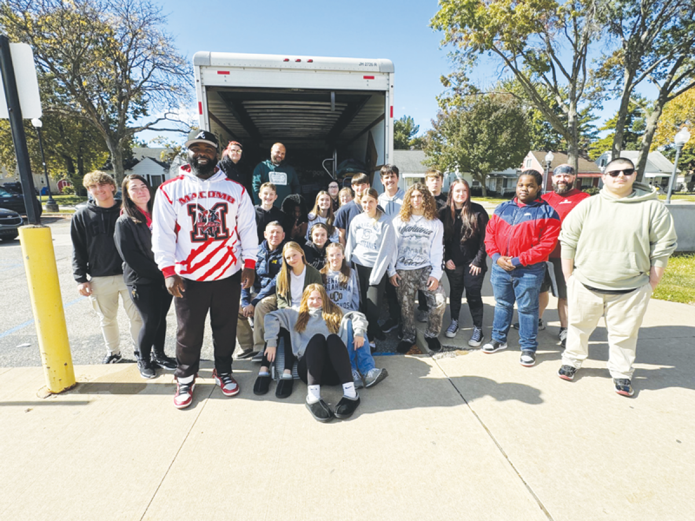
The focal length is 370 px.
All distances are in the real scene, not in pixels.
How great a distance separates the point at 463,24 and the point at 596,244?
11.9 metres

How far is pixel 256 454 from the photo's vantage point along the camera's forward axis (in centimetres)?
222

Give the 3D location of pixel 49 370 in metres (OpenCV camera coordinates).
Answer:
(-2.29, 0.85, 2.84)

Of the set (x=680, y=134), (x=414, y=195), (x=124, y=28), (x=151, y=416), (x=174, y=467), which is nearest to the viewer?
(x=174, y=467)

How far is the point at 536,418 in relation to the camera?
2545 millimetres

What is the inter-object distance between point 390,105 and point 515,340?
315cm

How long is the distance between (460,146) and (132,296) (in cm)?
3191

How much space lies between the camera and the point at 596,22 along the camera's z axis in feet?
38.0

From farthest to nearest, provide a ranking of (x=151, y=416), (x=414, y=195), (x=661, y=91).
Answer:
(x=661, y=91) > (x=414, y=195) > (x=151, y=416)

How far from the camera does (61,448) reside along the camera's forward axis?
2277 millimetres

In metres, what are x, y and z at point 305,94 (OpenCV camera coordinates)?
(-0.66, -2.60, 5.79)

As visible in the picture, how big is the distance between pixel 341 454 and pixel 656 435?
2.02 m

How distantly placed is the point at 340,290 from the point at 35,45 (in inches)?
889

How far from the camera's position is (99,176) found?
10.3 feet

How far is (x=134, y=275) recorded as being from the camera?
3055mm

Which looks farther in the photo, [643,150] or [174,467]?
[643,150]

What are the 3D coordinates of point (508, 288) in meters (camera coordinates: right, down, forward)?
(1.52, 0.26, 3.47)

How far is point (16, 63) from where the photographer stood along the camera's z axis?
2627 millimetres

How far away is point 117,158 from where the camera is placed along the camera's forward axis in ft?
70.5

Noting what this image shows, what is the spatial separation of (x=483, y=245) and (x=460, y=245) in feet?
0.76

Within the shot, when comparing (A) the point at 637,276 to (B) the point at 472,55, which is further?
(B) the point at 472,55

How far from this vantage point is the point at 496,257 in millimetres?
3471

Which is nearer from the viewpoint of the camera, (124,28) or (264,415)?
(264,415)
